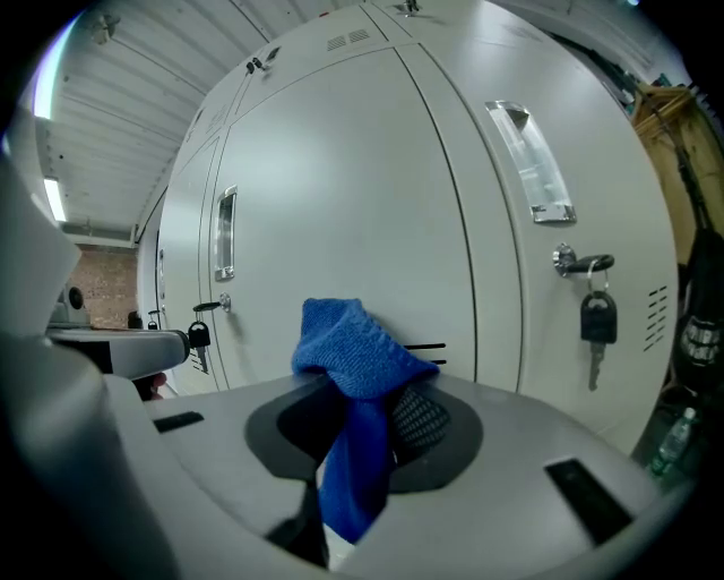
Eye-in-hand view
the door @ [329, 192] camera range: 11.9 cm.
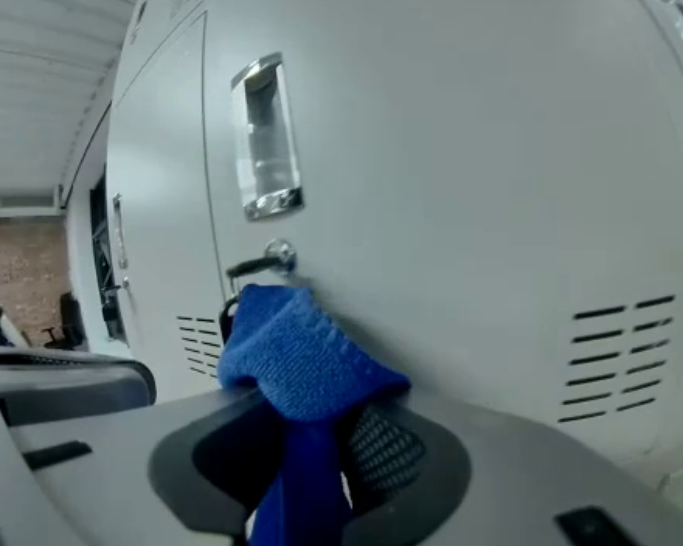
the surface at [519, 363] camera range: 9.7 cm.
